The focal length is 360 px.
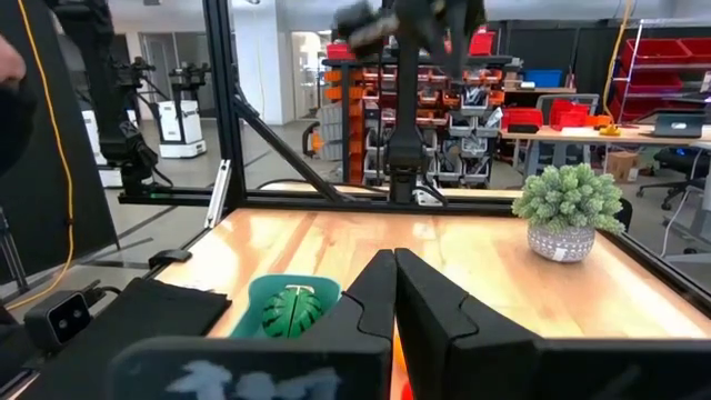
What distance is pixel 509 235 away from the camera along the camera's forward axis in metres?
0.65

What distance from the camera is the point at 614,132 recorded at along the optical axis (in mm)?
2167

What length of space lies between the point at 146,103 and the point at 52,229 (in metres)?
2.32

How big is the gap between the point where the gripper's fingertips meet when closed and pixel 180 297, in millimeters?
420

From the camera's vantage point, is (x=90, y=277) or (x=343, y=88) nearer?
(x=90, y=277)

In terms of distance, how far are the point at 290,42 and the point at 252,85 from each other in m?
0.78

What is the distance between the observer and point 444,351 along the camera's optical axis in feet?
0.20

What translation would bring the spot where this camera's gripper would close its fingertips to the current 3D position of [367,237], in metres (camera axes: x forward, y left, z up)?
(0.536, -0.008, -0.045)

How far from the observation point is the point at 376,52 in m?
0.37

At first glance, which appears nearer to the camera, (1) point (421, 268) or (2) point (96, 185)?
(1) point (421, 268)

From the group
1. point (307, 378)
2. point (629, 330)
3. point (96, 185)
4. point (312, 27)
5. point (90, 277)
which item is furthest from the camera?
point (312, 27)

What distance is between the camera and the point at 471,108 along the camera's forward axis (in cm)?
216.0

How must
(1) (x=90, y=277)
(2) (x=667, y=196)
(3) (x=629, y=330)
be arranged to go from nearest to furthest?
(3) (x=629, y=330) → (1) (x=90, y=277) → (2) (x=667, y=196)

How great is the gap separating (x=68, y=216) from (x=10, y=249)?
1.026ft

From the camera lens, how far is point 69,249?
7.194 ft

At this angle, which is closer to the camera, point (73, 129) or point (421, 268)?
point (421, 268)

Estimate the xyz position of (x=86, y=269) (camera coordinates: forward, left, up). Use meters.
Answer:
(2.123, 1.613, -0.402)

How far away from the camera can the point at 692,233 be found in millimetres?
2372

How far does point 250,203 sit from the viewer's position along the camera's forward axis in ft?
2.59

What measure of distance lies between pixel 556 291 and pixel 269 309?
14.75 inches

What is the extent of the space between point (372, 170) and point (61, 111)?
77.82 inches

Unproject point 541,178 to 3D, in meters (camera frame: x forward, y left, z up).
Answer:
(0.546, -0.281, 0.036)

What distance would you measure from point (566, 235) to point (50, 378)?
629 mm

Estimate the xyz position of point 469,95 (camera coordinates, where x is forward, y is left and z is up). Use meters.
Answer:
(2.144, -0.671, 0.638)

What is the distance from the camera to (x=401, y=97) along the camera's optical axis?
0.67 m

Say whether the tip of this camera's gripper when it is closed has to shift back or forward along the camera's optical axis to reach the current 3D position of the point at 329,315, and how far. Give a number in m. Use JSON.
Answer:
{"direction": "back", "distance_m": 0.045}

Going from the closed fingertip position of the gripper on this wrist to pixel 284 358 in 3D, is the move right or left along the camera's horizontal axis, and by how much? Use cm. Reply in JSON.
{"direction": "left", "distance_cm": 1.7}
